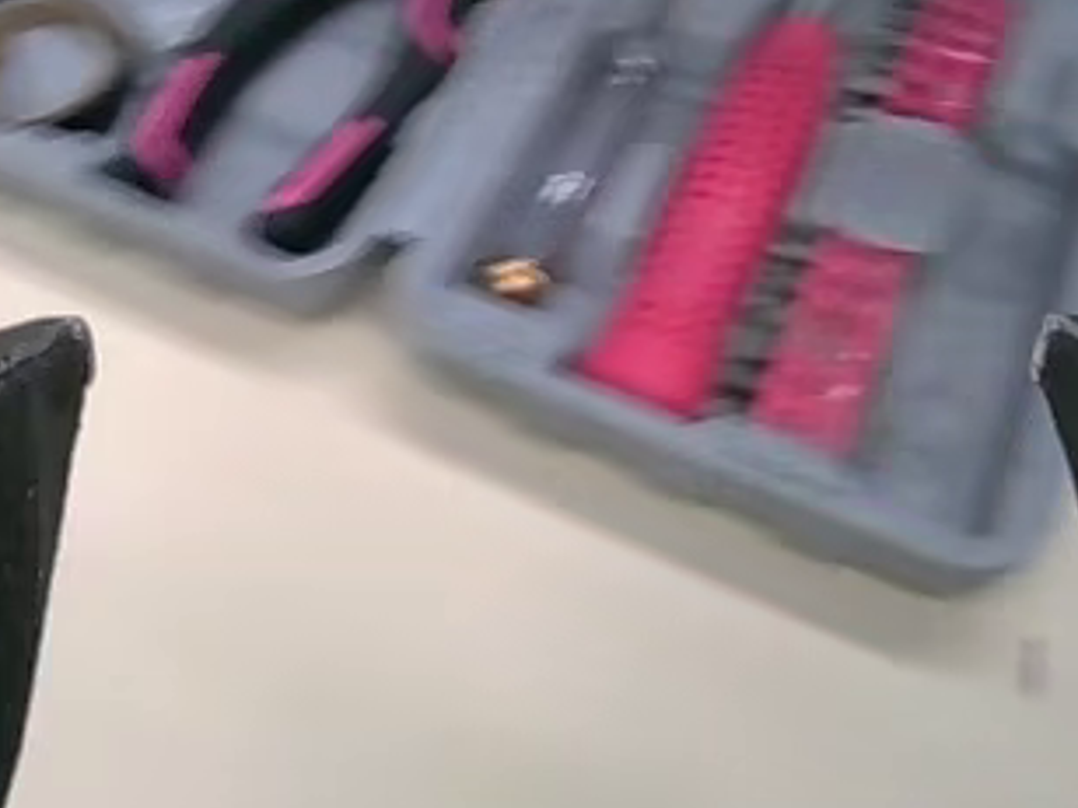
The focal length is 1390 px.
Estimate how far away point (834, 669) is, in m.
0.229
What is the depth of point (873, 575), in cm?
23.8
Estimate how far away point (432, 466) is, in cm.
25.3
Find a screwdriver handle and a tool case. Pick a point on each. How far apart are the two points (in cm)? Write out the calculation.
Screwdriver handle: at (659, 351), depth ≈ 24.2 cm
Tool case: at (960, 218), depth ≈ 27.7 cm
Gap across the image ≈ 7.0 cm
Depth gap = 27.7 − 24.2 = 3.5 cm
Distance = √(gap across the image² + depth gap²) = √(7.0² + 3.5²) = 7.8 cm
